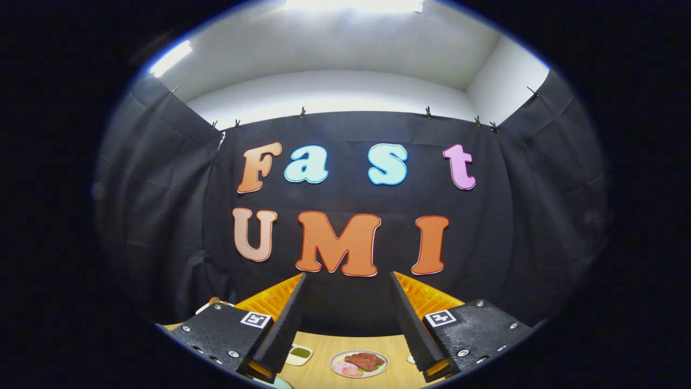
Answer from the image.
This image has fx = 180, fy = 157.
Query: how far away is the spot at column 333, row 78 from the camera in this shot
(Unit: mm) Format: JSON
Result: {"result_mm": 1093}
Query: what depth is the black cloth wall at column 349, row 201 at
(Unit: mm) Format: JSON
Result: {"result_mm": 768}
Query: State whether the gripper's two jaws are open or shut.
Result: The gripper's jaws are open, with a gap between them.
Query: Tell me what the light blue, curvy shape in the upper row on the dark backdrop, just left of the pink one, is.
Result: It is a letter S.
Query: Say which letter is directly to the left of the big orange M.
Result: The letter U is directly to the left of the M.
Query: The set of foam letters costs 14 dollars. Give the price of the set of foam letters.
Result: The set of foam letters costs 14 dollars.
